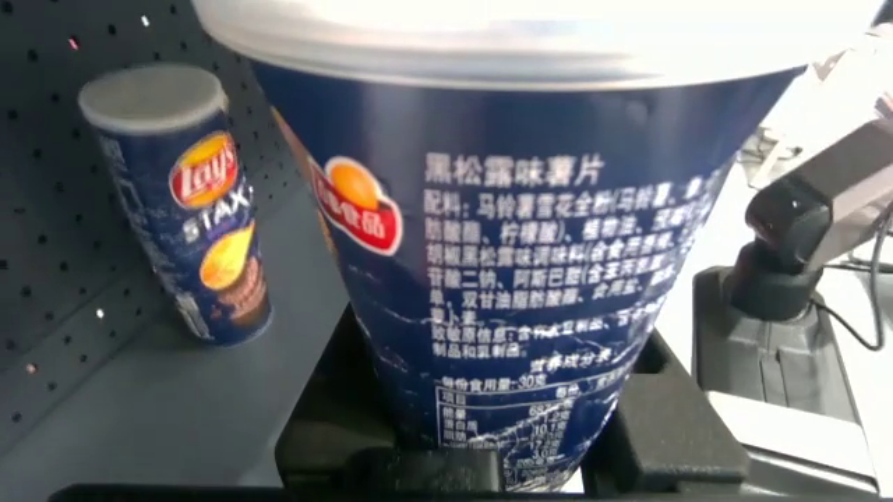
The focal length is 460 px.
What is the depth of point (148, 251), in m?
0.296
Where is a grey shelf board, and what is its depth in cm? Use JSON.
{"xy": [175, 417], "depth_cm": 32.3}
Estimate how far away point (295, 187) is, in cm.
54.0
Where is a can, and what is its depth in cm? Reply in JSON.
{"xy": [154, 106], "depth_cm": 24.6}
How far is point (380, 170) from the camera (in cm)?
4.2
